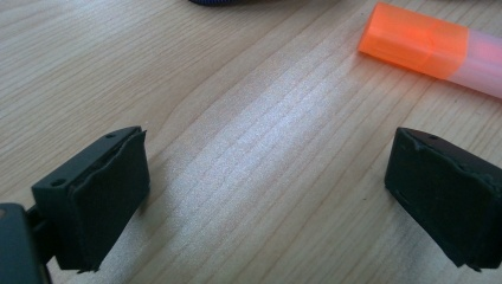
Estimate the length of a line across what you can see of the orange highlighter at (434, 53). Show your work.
Real size ≈ 2.4 cm
Edge pixels: (428, 74), (445, 21)
Size in pixels = √((445 - 428)² + (74 - 21)²) = 56 px
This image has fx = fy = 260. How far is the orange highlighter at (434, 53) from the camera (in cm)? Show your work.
Depth = focal length × real size / size in pixels = 260 × 2.4 / 56 = 11.1 cm
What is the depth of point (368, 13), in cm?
13.4
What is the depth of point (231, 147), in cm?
10.4
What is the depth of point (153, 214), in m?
0.093
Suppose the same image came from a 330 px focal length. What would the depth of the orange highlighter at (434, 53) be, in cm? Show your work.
Depth = focal length × real size / size in pixels = 330 × 2.4 / 56 = 14.1 cm
